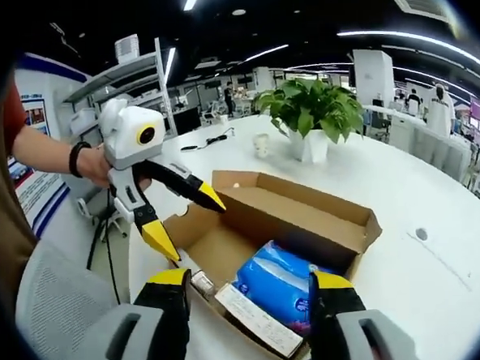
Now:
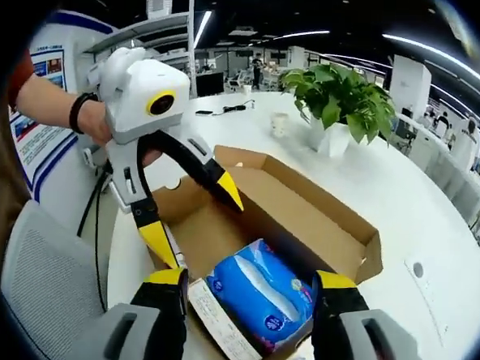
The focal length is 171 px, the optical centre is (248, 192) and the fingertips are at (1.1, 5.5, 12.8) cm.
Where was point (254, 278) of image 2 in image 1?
[275, 272]
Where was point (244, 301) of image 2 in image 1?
[272, 293]
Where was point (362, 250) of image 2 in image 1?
[363, 229]
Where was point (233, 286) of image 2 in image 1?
[258, 284]
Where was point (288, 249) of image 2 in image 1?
[297, 242]
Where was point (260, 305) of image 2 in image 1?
[287, 292]
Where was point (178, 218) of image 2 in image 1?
[192, 241]
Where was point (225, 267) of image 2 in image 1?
[246, 270]
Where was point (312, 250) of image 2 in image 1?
[319, 235]
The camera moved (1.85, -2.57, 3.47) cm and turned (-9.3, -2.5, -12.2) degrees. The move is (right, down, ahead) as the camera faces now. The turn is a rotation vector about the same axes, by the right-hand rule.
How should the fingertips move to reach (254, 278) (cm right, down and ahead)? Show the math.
Same point in image 1: (275, 272)
Lens distortion: small
Without the rotation = (275, 272) rotated by (9.3, 2.5, 12.2) degrees = (267, 245)
Parallax in y = 245 − 278 = -33 px
Pixels from centre = 245 − 192 = 53 px
Depth = (focal length × move down − pixels from centre × move ahead) ÷ parallax = (171 × (-2.57) − 53 × 3.47) ÷ (-33) = (-439.47 − 183.91) ÷ (-33) = -623.38 ÷ (-33) = 18.9 cm
Right of the camera ≈ 0.7 cm
Down from the camera ≈ 10.4 cm
Offset = (right, down, depth) − fingertips = (0.7, 10.4, 18.9) − (1.1, 5.5, 12.8) = (-0.4, 4.9, 6.1) cm
Would closing now pinch that exact spot? no
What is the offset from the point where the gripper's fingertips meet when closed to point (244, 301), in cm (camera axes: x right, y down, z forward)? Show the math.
Same point in image 1: (272, 293)
Lens distortion: large, but it has little effect on this depth
Without the rotation = (272, 293) rotated by (9.3, 2.5, 12.2) degrees = (260, 262)
Parallax in y = 262 − 301 = -39 px
Pixels from centre = 262 − 192 = 70 px
Depth = (focal length × move down − pixels from centre × move ahead) ÷ parallax = (171 × (-2.57) − 70 × 3.47) ÷ (-39) = (-439.47 − 242.9) ÷ (-39) = -682.37 ÷ (-39) = 17.5 cm
Right of the camera ≈ -0.5 cm
Down from the camera ≈ 12.9 cm
Offset = (right, down, depth) − fingertips = (-0.5, 12.9, 17.5) − (1.1, 5.5, 12.8) = (-1.6, 7.4, 4.7) cm
Would closing now pinch that exact spot? no
